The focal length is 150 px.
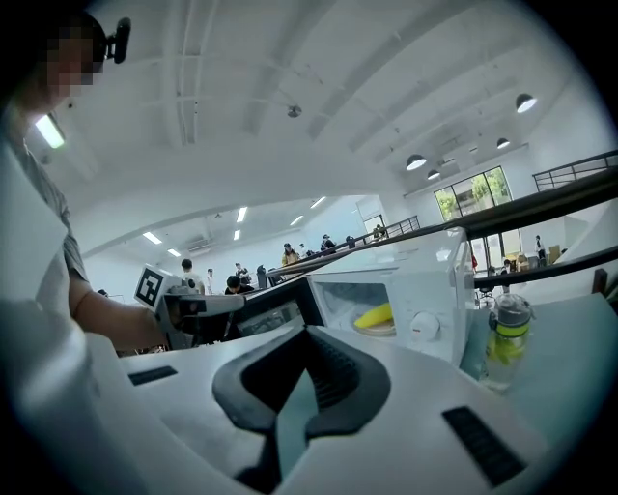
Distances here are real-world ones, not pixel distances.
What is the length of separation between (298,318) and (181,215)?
84.60 inches

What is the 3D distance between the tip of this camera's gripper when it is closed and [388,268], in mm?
182

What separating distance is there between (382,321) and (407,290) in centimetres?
23.4

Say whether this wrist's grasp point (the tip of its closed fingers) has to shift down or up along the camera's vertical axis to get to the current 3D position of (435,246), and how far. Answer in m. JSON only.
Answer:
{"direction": "up", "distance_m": 0.061}

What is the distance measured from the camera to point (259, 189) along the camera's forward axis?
222.1cm

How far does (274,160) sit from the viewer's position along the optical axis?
95.65 inches

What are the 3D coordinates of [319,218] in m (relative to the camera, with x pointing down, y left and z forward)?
(-1.163, -0.373, 5.338)

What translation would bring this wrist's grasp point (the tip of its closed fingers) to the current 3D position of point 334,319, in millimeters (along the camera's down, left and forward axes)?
(197, -99, 389)

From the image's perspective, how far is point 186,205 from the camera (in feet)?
5.36

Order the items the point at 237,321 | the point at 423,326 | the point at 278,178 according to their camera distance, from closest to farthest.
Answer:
the point at 423,326 < the point at 237,321 < the point at 278,178

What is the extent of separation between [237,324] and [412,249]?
1.700 feet

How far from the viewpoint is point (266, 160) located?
7.699 feet

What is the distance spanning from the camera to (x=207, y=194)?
1.79 m

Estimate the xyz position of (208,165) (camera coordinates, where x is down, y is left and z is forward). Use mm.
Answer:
(-1313, 1567, 1815)

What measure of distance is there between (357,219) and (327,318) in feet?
15.23

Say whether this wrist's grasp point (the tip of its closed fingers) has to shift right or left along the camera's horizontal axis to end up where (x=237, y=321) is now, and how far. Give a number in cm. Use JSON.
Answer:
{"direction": "left", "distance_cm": 22.1}

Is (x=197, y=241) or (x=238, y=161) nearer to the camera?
(x=238, y=161)

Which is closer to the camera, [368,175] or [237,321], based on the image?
[237,321]

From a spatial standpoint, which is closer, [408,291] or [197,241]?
[408,291]

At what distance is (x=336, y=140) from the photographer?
10.386 feet

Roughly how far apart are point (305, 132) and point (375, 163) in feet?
9.18

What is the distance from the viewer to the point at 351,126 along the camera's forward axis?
278.0cm

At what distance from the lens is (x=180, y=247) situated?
440.1 centimetres

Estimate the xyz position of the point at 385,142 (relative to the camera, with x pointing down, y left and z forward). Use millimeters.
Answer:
(-3053, -2172, 3306)

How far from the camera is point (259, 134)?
2256 millimetres

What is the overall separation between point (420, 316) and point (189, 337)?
0.34 meters

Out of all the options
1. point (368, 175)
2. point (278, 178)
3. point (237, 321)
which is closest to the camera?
point (237, 321)
